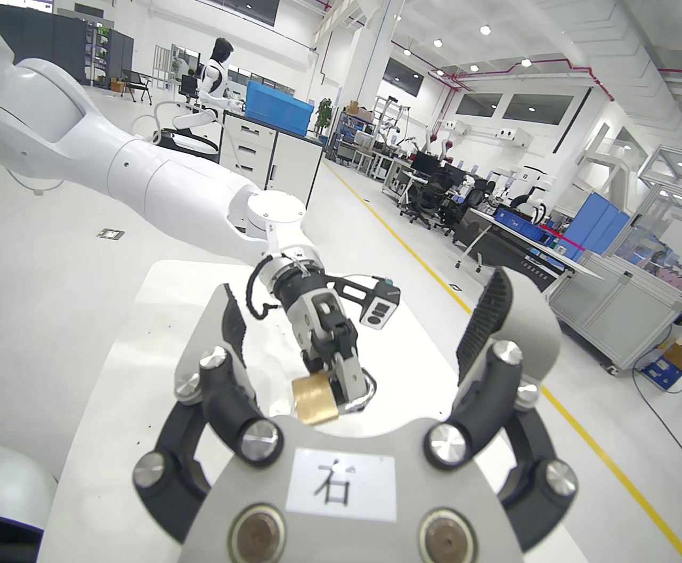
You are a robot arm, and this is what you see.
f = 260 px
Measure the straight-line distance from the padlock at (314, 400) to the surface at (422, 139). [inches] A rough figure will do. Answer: 303in
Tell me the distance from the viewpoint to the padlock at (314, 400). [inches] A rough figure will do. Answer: 9in
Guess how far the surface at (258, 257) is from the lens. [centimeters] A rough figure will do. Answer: 32cm
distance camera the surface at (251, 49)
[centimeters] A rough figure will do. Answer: 609cm
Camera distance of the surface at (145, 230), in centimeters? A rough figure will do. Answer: 190cm
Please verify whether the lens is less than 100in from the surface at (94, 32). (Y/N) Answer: N
